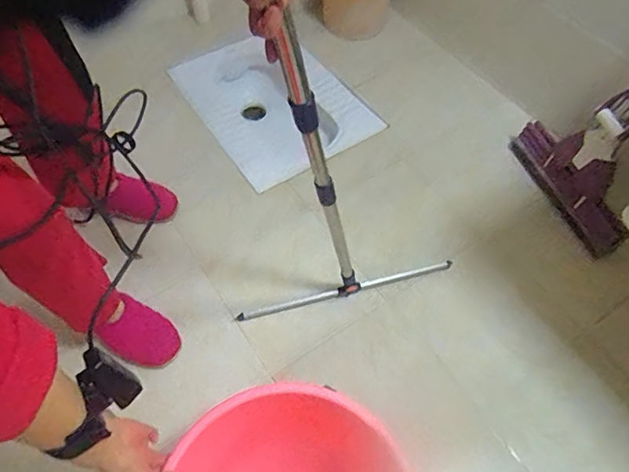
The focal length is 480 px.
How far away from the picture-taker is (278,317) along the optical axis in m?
1.005

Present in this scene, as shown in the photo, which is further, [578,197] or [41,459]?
[578,197]

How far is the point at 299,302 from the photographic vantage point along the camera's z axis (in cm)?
103.0

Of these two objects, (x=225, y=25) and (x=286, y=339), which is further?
(x=225, y=25)

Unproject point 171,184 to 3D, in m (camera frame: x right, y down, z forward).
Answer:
(-0.354, -0.127, 1.179)

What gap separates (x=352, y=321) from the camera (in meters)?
1.002

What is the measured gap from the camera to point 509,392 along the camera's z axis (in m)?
0.921

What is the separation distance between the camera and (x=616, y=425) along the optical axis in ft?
2.919

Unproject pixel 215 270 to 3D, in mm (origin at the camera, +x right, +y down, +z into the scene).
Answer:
(-223, 79, 1072)

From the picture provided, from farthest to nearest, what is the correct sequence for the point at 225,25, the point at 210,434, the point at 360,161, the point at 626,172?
the point at 225,25 → the point at 360,161 → the point at 626,172 → the point at 210,434

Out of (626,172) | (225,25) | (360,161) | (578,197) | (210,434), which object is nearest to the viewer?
(210,434)

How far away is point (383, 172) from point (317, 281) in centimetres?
37.0

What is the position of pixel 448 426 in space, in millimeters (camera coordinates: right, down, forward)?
(252, 360, 897)

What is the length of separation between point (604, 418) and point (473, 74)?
3.142ft

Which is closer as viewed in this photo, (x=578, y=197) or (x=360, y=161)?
(x=578, y=197)

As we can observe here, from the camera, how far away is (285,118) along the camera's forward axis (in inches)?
60.25

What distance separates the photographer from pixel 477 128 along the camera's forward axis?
1314 millimetres

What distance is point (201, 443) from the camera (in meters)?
0.812

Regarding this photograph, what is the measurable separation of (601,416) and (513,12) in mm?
1012

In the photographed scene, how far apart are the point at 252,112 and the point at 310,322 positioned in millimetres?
821

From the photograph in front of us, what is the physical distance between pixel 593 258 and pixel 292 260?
67.0cm

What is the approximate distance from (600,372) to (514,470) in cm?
26.8

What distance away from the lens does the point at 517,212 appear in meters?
1.154
